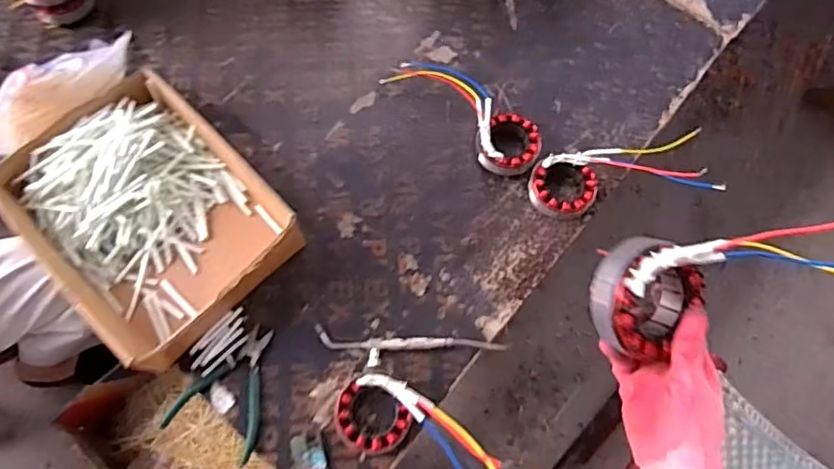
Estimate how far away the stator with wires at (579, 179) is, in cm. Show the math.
Opposite edges: (528, 200), (704, 169)
Real size parallel to the image plane ~ 24.9 cm
Size in the image = sqrt((704 - 528)**2 + (200 - 169)**2) = 179 px
Focal length ~ 600 px
Distance = focal length * real size / size in the image = 600 * 24.9 / 179 = 83.5 cm
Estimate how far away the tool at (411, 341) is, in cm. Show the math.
Opposite edges: (315, 331), (506, 348)
Real size parallel to the image plane ~ 24.1 cm
Size in the image = sqrt((506 - 315)**2 + (348 - 331)**2) = 192 px
Distance = focal length * real size / size in the image = 600 * 24.1 / 192 = 75.3 cm
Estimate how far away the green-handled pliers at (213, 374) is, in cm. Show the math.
Opposite edges: (233, 316), (243, 466)
Real size parallel to the image plane ~ 17.9 cm
Size in the image = sqrt((243 - 233)**2 + (466 - 316)**2) = 150 px
Distance = focal length * real size / size in the image = 600 * 17.9 / 150 = 71.6 cm
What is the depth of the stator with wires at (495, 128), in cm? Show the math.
Opposite edges: (406, 63), (530, 169)
Real size parallel to the image plane ~ 23.7 cm
Size in the image = sqrt((530 - 406)**2 + (169 - 63)**2) = 163 px
Distance = focal length * real size / size in the image = 600 * 23.7 / 163 = 87.2 cm
